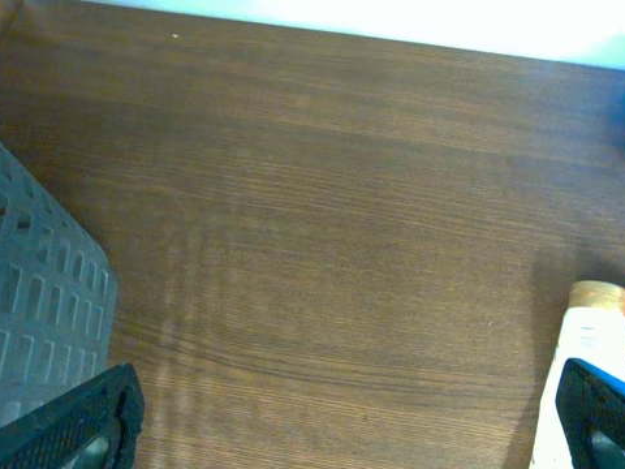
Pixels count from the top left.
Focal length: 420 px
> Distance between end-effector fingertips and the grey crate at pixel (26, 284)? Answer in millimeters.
I estimate 266 millimeters.
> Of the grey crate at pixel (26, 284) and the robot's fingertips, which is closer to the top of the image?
The grey crate at pixel (26, 284) is nearer the top of the image than the robot's fingertips.
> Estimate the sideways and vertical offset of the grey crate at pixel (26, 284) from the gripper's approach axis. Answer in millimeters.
Move the gripper 206 millimeters to the left and 72 millimeters down.
